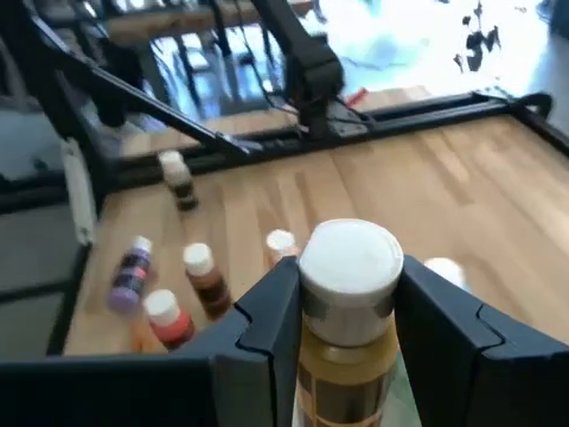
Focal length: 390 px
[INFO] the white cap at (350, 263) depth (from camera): 3.6 in
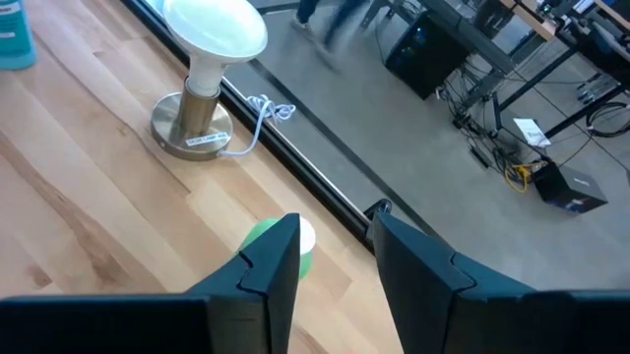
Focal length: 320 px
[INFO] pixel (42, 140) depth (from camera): 12.8 in
